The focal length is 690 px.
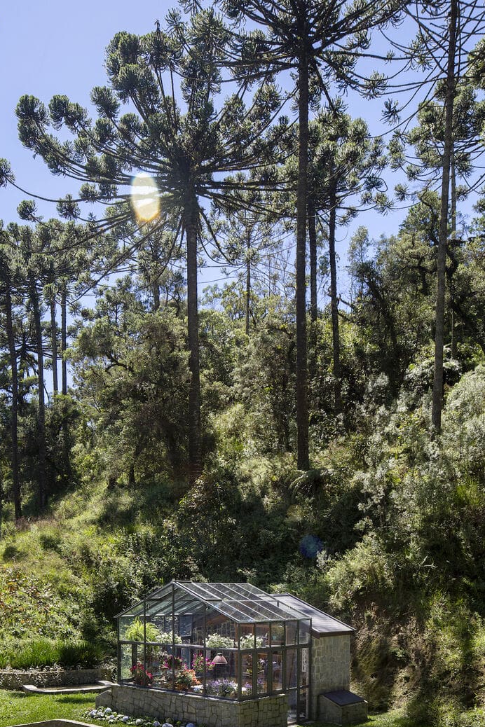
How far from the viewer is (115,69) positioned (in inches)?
862

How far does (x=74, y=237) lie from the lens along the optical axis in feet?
81.2

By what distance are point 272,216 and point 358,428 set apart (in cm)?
916

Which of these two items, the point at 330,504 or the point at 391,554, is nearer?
the point at 391,554

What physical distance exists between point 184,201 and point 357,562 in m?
13.3

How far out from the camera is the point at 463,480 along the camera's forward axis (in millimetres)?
14406

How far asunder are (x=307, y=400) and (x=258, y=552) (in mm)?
4569

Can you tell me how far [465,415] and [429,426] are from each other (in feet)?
5.25

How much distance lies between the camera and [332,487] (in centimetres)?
1906

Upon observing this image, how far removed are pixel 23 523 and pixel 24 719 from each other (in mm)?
19092

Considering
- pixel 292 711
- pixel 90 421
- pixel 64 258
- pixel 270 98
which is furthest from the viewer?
pixel 90 421

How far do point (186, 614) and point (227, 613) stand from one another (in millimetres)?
1131

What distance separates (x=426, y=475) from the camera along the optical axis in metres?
14.8

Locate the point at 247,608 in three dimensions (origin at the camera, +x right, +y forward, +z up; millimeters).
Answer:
(77, 12792, -4491)

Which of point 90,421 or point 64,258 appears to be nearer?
point 64,258

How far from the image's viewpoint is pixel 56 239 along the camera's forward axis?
28.4 metres

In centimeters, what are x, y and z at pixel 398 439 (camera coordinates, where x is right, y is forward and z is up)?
(396, 1784, -193)

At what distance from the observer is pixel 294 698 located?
13.2 meters

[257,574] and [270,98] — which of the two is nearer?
[257,574]

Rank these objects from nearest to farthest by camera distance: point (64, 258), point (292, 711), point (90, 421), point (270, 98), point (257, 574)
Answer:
point (292, 711), point (257, 574), point (270, 98), point (64, 258), point (90, 421)

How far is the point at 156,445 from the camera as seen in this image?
25655 millimetres

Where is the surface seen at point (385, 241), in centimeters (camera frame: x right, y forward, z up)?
(579, 2812, 493)

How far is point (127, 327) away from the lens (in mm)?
28868
